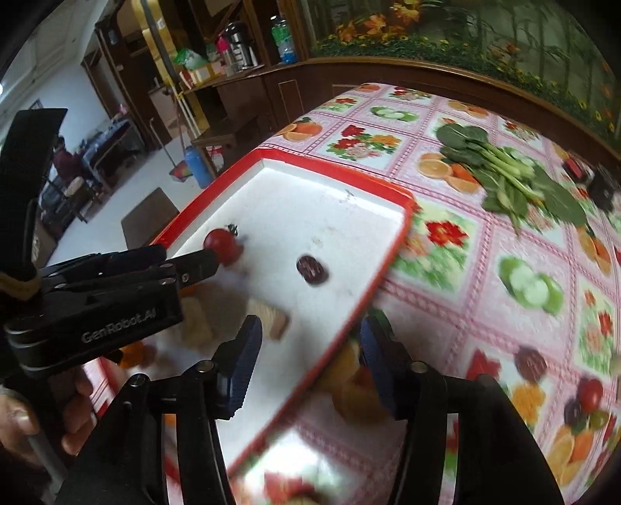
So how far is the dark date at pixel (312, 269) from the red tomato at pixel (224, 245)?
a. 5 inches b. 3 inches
b
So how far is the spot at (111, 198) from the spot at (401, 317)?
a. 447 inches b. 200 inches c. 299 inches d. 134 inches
d
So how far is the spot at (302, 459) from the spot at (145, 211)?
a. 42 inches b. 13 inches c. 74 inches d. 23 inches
a
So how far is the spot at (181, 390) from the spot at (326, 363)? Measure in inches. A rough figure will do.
4 inches
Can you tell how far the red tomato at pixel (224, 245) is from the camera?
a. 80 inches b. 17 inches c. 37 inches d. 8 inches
d
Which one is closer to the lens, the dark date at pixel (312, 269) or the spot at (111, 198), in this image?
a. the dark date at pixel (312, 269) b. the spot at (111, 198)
a
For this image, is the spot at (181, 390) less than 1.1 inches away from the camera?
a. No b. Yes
a
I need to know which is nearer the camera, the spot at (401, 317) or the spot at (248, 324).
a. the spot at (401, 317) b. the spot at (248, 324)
b
